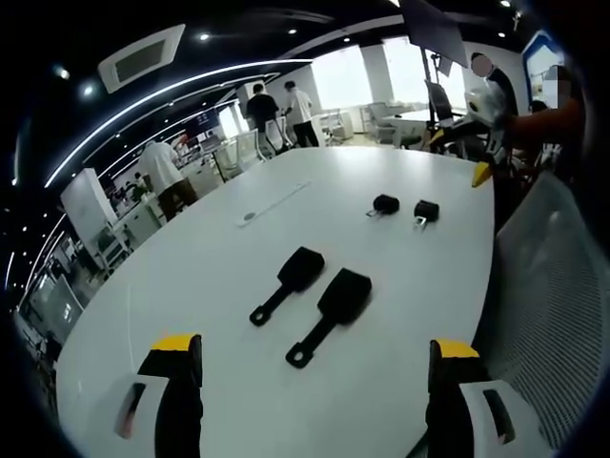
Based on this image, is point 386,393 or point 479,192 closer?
point 386,393

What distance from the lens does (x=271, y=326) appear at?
0.929 ft

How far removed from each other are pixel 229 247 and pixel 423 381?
487 mm

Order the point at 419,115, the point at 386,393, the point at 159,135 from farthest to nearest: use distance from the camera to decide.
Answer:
the point at 159,135 → the point at 419,115 → the point at 386,393

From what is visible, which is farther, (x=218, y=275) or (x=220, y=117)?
(x=220, y=117)

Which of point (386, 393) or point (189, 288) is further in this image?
point (189, 288)

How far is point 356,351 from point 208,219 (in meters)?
0.656

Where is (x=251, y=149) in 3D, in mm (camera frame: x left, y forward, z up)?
(781, 2287, 1177)

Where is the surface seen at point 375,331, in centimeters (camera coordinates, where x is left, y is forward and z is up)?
(-8.2, 23.8, -11.8)

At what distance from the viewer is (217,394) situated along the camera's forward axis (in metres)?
0.203

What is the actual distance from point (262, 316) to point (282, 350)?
69mm

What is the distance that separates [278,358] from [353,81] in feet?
17.241

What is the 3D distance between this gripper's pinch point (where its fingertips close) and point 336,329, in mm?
156

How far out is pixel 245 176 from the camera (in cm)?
94.9

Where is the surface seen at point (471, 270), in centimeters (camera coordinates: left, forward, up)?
(-26.0, 25.3, -4.7)

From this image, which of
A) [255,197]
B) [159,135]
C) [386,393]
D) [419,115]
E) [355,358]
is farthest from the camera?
[159,135]

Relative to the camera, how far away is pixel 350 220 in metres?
0.436

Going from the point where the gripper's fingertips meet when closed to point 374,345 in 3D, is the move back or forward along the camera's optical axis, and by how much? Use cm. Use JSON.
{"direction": "forward", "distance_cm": 10.8}

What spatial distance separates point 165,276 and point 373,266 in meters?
0.549

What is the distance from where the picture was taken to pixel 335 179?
2.062ft

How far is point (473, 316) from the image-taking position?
0.200m

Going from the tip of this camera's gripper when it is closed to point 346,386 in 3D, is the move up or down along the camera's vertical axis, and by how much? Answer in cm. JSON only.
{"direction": "down", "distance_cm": 11.2}

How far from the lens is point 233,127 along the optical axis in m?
5.338

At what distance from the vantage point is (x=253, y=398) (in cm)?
19.7

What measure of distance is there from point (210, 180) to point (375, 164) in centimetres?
285.3

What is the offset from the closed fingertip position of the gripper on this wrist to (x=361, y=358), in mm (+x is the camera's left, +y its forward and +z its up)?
(-57, 100, -85)

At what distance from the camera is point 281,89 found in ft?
15.056
